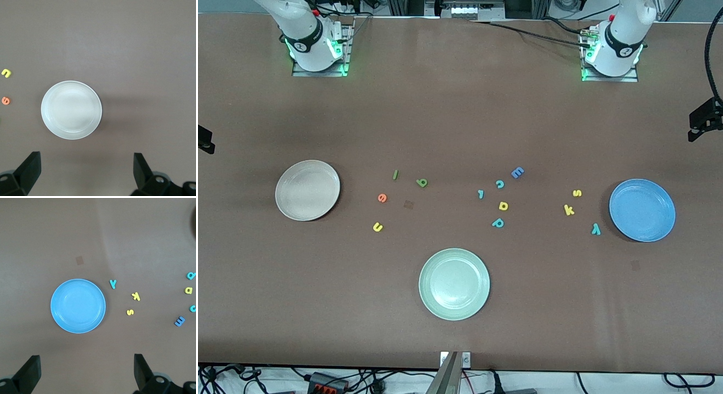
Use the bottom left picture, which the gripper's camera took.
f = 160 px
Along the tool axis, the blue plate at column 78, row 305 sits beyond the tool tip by 423 millimetres.
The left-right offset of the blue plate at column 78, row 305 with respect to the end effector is 64 millimetres to the left.
